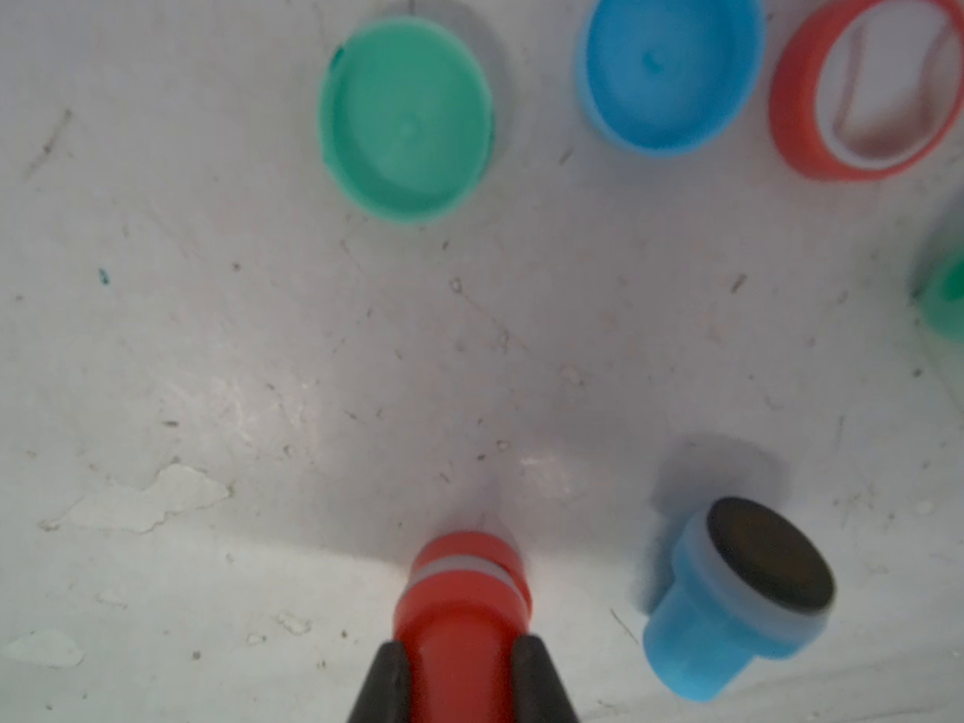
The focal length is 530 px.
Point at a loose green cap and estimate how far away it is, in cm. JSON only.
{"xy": [405, 120], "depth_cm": 8.3}
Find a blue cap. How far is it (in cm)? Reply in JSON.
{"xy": [670, 46], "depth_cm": 8.1}
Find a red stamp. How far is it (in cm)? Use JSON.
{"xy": [463, 607], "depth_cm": 8.9}
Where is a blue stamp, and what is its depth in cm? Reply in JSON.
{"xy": [728, 600], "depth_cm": 9.5}
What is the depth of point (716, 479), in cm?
11.0
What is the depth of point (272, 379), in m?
0.100
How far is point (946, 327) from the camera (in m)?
0.090
